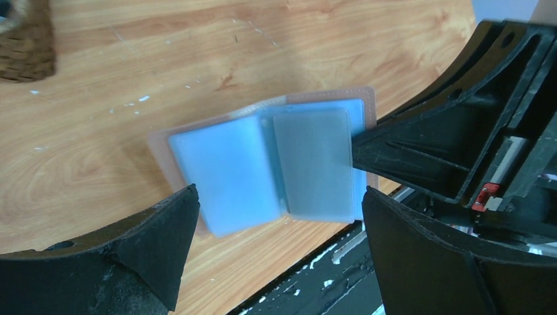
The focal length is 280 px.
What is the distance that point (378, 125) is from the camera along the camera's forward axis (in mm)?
184

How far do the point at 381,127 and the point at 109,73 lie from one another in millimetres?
210

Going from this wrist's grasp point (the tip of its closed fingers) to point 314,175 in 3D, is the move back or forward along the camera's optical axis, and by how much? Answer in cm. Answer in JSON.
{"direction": "forward", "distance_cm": 5.2}

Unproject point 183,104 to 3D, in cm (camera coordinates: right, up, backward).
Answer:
(-8.9, 4.9, -25.1)

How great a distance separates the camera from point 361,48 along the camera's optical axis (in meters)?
0.363

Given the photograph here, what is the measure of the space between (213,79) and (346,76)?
16.8 cm

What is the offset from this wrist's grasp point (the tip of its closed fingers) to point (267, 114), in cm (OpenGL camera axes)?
(-0.9, 4.8, -4.0)

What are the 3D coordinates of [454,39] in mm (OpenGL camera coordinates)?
(289, 204, -475)

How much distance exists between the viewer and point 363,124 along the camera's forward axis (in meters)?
0.184

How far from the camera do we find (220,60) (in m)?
0.268

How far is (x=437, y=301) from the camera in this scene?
7.9 centimetres

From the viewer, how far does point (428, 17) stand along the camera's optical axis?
439mm

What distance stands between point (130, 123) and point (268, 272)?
0.636 feet

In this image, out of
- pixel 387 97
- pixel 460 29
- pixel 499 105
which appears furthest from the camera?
pixel 460 29

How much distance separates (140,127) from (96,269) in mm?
190

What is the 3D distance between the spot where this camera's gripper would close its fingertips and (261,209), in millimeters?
72

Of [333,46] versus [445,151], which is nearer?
[445,151]

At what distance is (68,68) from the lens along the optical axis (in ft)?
0.685

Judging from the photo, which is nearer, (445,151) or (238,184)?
(445,151)

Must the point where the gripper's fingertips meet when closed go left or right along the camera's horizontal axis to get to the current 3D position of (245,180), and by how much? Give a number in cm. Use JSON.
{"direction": "left", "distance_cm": 2.6}

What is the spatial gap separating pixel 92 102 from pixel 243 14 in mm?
160

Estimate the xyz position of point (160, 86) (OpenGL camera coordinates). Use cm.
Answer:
(-10.5, 6.3, -24.1)

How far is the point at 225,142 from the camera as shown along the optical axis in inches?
7.45

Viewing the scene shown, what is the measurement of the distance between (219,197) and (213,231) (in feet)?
0.103

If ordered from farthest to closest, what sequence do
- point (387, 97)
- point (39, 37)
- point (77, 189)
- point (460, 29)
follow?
point (460, 29), point (387, 97), point (77, 189), point (39, 37)

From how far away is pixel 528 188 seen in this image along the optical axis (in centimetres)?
15.2

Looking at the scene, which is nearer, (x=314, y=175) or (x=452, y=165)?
(x=452, y=165)
